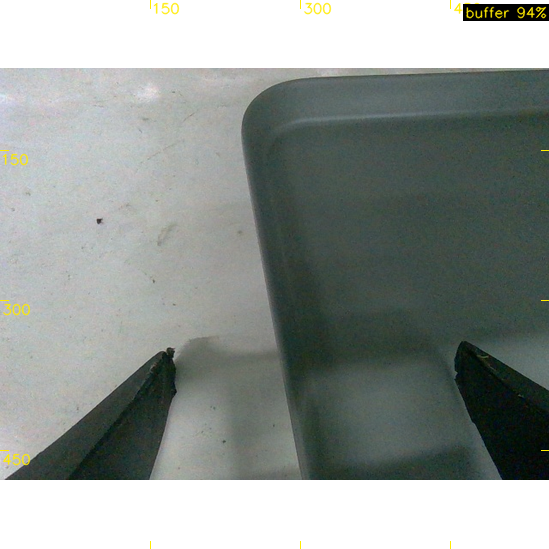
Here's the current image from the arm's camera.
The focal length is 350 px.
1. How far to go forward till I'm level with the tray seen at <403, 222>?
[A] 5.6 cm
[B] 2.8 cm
A
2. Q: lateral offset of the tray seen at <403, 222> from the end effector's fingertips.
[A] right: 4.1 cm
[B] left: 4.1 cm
A
